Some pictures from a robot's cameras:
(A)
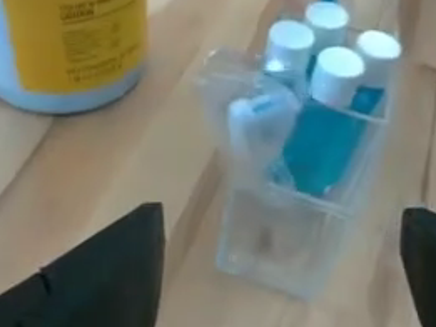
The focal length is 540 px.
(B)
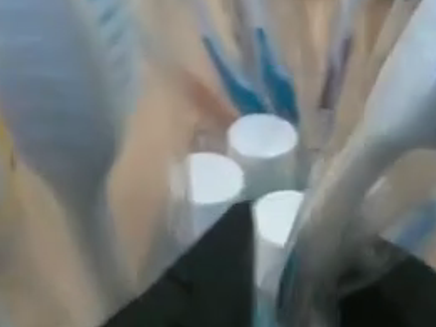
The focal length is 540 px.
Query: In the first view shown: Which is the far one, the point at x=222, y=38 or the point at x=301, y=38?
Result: point at x=222, y=38
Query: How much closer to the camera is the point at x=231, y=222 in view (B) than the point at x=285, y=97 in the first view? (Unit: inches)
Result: 6.7
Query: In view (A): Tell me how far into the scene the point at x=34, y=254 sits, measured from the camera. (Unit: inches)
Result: 11.1
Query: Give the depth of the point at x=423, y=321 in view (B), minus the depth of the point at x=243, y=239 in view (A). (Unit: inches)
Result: -9.3
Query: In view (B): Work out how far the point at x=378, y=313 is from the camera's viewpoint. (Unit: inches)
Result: 2.8
